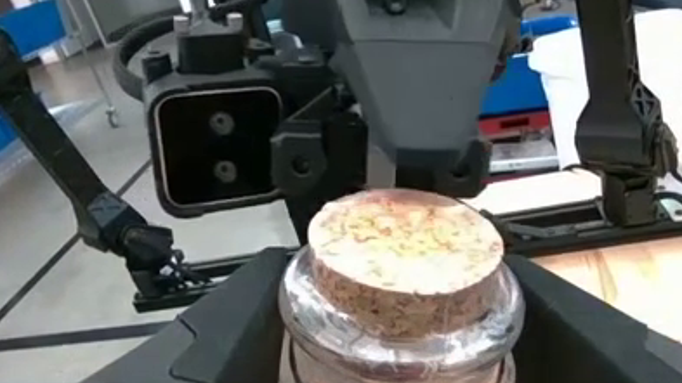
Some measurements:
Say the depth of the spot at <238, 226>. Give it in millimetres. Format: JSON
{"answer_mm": 2621}
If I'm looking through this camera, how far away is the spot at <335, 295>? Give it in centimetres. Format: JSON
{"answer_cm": 8.5}
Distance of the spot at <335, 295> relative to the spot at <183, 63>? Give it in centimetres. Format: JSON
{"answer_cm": 13.1}
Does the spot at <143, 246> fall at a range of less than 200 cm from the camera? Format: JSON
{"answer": true}
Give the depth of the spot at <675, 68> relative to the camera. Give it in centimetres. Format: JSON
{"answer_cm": 138.7}
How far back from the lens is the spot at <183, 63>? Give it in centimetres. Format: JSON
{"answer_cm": 18.9}
